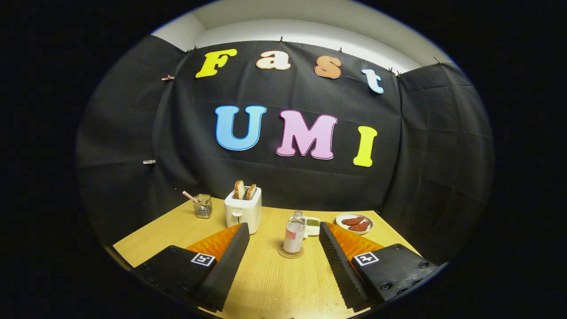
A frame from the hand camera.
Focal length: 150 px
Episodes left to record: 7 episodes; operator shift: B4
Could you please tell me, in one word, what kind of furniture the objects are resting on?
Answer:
Table
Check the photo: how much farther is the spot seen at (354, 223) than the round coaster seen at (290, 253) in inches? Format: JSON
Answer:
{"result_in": 7.8}
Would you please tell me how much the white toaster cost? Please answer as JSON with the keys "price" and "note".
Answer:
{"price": null, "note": "The price can't be told from the photo."}
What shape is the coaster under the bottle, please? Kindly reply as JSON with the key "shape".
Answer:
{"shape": "round"}
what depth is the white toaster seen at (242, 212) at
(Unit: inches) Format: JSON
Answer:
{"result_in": 17.7}
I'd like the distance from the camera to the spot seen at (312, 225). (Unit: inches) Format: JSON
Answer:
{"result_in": 23.0}
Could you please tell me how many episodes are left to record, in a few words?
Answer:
7 episodes left
